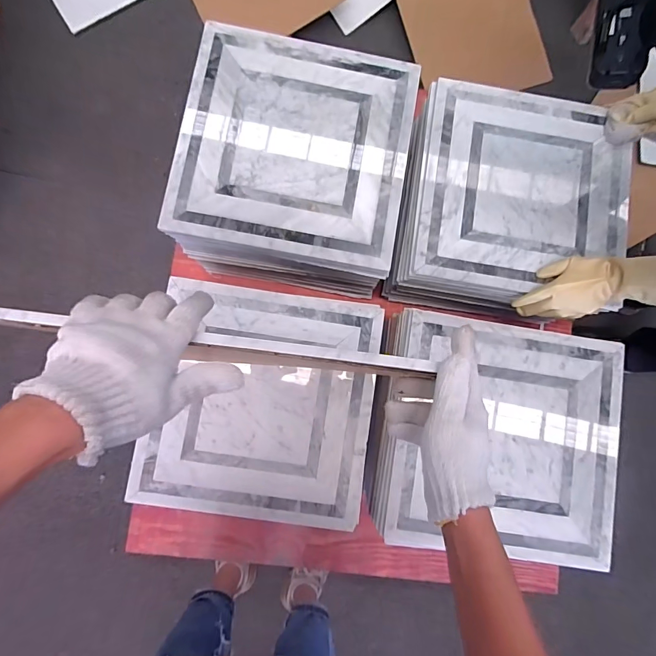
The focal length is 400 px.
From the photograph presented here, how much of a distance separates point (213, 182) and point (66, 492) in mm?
869

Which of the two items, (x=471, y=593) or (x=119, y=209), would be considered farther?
(x=119, y=209)

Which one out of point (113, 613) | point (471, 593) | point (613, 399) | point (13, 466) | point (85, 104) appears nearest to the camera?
point (13, 466)

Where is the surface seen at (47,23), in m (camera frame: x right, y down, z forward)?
(-0.797, -0.868, 1.159)

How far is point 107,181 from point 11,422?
1083 millimetres

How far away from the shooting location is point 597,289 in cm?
68.0

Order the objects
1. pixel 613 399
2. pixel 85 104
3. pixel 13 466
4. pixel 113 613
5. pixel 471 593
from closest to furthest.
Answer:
1. pixel 13 466
2. pixel 471 593
3. pixel 613 399
4. pixel 113 613
5. pixel 85 104

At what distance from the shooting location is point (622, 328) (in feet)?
3.62

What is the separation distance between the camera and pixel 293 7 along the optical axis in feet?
4.04

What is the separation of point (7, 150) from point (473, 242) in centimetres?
127.5

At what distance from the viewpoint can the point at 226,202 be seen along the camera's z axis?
2.270 ft

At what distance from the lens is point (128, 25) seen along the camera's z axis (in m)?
1.18

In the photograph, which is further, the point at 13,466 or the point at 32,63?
the point at 32,63

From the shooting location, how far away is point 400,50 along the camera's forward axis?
45.71 inches

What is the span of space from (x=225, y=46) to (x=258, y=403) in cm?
64.7

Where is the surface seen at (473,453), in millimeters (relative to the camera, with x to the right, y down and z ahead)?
(113, 97, 308)

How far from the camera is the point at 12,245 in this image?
3.732 feet

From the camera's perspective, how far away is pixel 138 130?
1142mm

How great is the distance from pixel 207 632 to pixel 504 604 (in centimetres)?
64.8

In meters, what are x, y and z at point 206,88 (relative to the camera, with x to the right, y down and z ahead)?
(-0.216, -0.430, 0.719)

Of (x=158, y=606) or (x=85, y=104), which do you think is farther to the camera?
(x=85, y=104)

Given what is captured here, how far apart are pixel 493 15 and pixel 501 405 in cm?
109.1

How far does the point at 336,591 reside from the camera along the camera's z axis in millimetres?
1094
